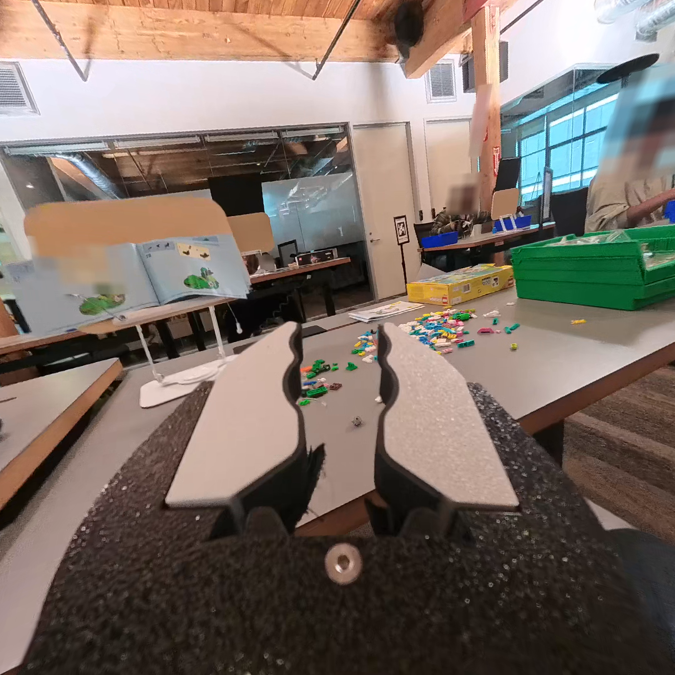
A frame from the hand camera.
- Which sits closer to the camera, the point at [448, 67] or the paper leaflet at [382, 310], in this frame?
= paper leaflet at [382, 310]
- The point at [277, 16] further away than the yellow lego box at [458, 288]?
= Yep
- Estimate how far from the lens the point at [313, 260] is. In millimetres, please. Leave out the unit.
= 2382
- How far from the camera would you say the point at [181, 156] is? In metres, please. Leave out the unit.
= 3.713
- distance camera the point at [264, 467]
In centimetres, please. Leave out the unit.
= 6.7
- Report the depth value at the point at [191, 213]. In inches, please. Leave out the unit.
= 26.4
